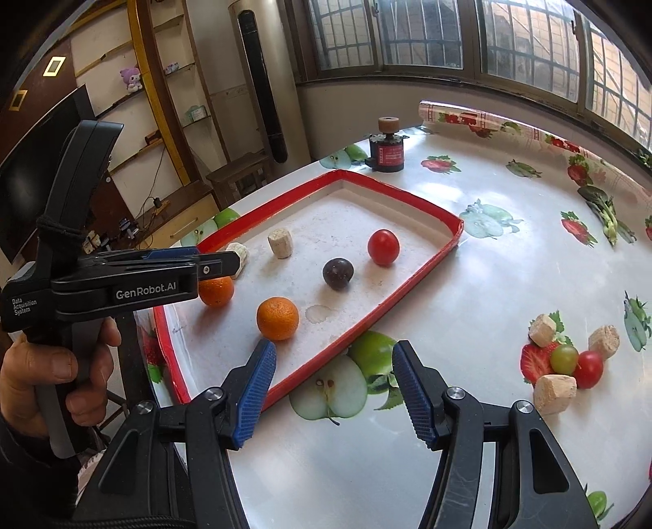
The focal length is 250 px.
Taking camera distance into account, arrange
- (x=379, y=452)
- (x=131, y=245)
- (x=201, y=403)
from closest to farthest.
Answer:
(x=201, y=403) < (x=379, y=452) < (x=131, y=245)

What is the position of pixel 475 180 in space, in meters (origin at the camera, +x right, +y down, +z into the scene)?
(0.235, -0.163, 0.340)

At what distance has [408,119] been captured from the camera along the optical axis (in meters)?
1.266

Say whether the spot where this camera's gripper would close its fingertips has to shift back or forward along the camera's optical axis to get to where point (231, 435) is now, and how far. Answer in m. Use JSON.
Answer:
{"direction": "back", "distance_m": 0.069}

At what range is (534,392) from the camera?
132 mm

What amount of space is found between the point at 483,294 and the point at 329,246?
16.5 centimetres

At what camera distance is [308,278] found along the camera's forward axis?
0.801 feet

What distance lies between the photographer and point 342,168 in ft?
1.311

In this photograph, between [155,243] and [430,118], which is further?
[155,243]

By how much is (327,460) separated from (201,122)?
7.005ft

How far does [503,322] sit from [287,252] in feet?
0.733

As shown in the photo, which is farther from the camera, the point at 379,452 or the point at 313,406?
the point at 313,406

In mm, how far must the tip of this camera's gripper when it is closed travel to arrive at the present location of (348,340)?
44

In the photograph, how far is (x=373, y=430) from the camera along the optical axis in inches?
5.75

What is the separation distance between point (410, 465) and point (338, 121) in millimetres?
2027

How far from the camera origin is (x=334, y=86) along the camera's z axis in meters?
1.424

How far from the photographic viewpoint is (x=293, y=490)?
4.80 inches

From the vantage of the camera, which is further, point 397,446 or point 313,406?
point 313,406

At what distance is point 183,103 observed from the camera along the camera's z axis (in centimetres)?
130.0

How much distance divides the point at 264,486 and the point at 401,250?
0.243 metres

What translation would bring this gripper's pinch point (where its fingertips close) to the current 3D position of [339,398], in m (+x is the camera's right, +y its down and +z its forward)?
(0.004, 0.048, 0.036)

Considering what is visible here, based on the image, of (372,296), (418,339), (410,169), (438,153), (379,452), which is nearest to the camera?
(379,452)

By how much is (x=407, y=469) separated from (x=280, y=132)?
6.596 feet

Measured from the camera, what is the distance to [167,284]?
0.339ft

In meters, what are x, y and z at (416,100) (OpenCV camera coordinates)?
(0.491, -1.056, 1.135)

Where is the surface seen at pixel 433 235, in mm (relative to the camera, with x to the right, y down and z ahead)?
(112, -50, 261)

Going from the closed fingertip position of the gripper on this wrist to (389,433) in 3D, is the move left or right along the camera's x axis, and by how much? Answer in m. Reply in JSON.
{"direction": "right", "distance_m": 0.037}
